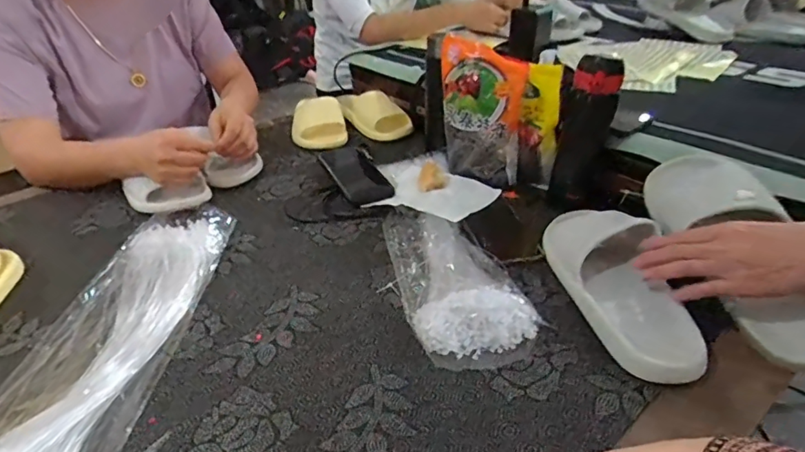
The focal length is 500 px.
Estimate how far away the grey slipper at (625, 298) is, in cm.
55.0
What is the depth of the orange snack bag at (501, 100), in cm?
75.4
